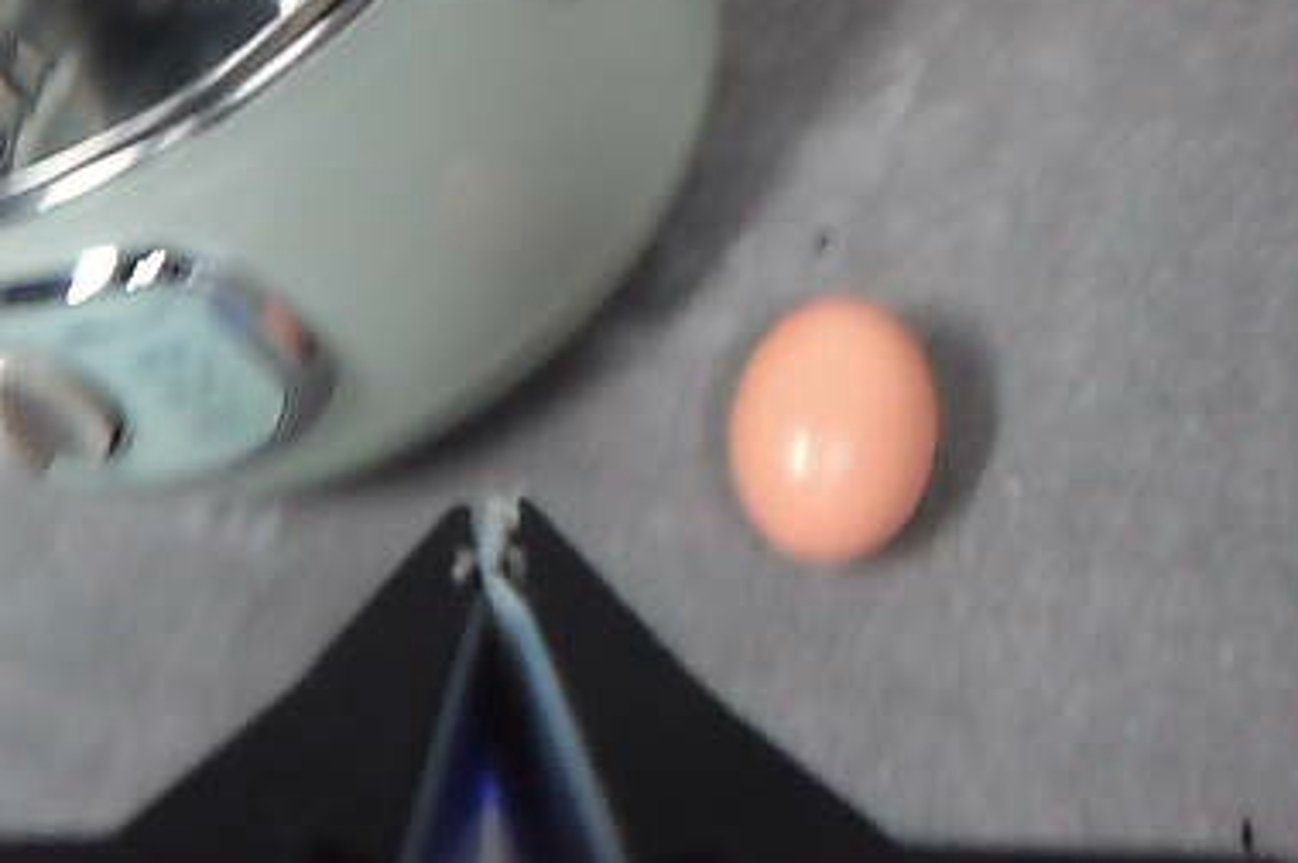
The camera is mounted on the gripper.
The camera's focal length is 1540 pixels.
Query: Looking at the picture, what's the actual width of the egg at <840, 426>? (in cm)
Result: About 4.5 centimetres.
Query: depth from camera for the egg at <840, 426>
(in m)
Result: 0.316 metres or so.
